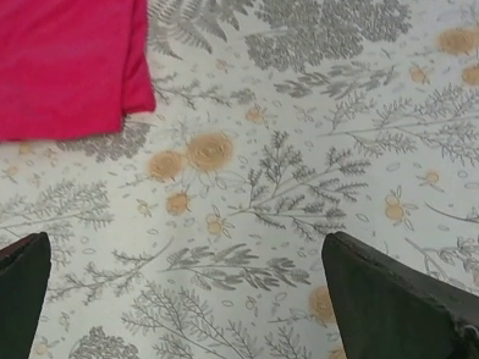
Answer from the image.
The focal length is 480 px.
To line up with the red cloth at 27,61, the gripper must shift left.
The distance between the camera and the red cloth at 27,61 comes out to 482 mm.
